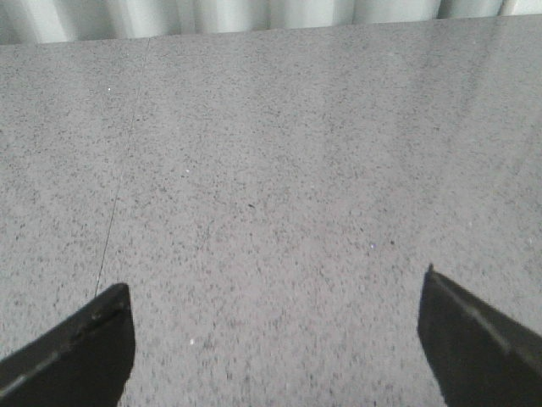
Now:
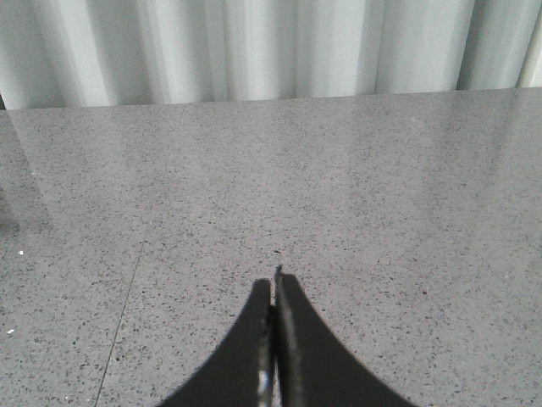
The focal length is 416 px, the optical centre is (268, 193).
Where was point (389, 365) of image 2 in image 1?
[357, 314]
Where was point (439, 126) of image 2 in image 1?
[416, 62]
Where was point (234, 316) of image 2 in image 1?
[210, 273]
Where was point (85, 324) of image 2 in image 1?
[63, 286]
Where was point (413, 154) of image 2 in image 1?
[389, 95]
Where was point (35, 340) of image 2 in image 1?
[16, 303]
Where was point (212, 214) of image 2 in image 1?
[184, 168]
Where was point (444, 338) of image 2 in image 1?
[408, 286]
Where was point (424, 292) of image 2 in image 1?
[392, 242]
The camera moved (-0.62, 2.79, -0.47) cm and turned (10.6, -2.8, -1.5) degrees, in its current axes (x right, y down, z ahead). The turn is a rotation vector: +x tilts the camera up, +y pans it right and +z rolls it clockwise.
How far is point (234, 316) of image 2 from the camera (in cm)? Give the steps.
Match in image 1: (210, 273)
Lens distortion: small
Corrected for the turn = (210, 273) rotated by (-10.6, 2.8, 1.5) degrees = (225, 355)
Shift in y = 355 - 316 = 39 px
Pixels from centre = 355 - 193 = 162 px
Depth = (focal length * move down - pixels from centre * move ahead) / shift = (416 * 2.79 - 162 * (-0.47)) / 39 = (1160.64 - (-76.14)) / 39 = 1236.78 / 39 = 31.7 cm
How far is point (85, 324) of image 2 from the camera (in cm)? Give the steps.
Match in image 1: (63, 286)
Lens distortion: small
Corrected for the turn = (63, 286) rotated by (-10.6, 2.8, 1.5) degrees = (73, 362)
Shift in y = 362 - 324 = 38 px
Pixels from centre = 362 - 193 = 169 px
Depth = (focal length * move down - pixels from centre * move ahead) / shift = (416 * 2.79 - 169 * (-0.47)) / 38 = (1160.64 - (-79.43)) / 38 = 1240.07 / 38 = 32.6 cm
